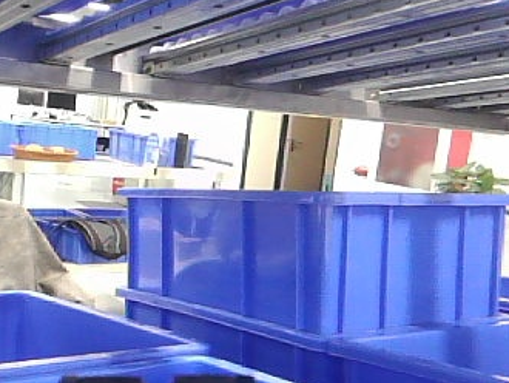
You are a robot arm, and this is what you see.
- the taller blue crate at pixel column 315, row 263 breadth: 14.8cm
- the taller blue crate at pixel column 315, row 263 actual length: 48.1cm
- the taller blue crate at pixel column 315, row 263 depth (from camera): 80.5cm
